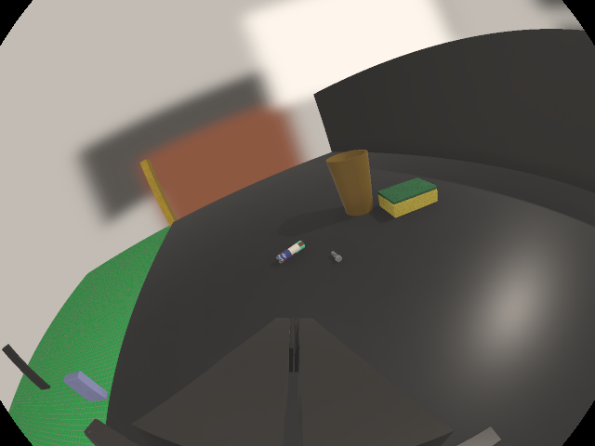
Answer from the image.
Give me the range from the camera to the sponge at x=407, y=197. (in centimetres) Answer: 33.2 centimetres.
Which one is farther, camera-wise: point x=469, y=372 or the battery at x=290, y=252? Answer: The battery at x=290, y=252.
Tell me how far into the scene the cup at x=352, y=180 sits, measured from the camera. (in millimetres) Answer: 361 millimetres.
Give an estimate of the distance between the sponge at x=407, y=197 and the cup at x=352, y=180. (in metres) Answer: 0.100 metres.
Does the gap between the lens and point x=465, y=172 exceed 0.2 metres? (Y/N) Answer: Y.
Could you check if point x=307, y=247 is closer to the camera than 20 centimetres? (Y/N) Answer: N.
